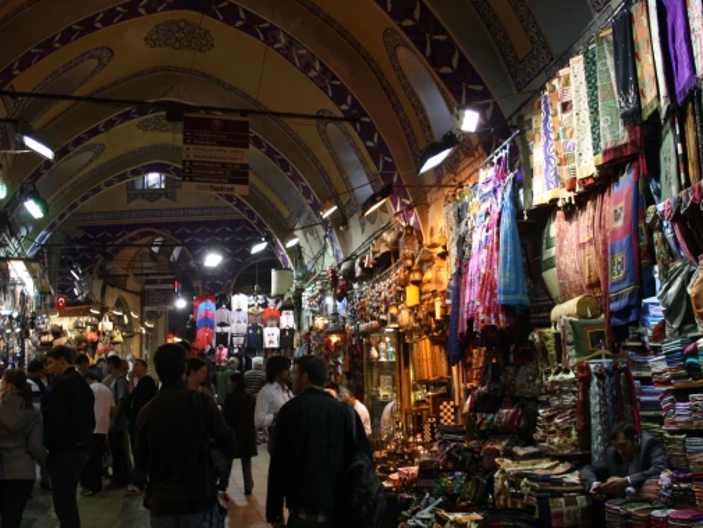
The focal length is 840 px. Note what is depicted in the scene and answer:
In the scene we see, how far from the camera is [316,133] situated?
12991mm

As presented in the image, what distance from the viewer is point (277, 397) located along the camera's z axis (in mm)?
7682

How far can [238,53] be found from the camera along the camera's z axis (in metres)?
12.4

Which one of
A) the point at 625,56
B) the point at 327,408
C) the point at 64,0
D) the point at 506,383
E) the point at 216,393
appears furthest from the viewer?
the point at 216,393

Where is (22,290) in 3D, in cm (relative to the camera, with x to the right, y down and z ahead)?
(-600, 48, 1513)

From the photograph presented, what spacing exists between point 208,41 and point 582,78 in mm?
7417

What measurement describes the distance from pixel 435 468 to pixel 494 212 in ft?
7.69

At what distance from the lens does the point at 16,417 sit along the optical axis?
16.5ft

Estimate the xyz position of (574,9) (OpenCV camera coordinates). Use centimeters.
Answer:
(180, -206, 674)

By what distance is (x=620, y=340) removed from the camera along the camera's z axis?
593 centimetres

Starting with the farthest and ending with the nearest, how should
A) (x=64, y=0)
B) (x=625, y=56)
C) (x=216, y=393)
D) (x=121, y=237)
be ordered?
(x=121, y=237) > (x=216, y=393) > (x=64, y=0) > (x=625, y=56)

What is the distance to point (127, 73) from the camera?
510 inches

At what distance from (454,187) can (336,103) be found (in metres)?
2.72

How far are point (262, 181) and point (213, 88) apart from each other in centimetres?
368

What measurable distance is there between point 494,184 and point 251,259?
16014mm

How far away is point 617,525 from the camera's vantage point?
5043mm

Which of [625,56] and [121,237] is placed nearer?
[625,56]

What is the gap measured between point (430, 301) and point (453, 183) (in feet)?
4.44

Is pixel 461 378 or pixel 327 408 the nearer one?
pixel 327 408

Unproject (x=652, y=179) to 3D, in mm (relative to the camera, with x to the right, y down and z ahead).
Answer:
(2000, -567, 5593)

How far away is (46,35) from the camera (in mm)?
10033

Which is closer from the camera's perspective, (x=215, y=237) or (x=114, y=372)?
(x=114, y=372)

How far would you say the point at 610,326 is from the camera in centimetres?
588
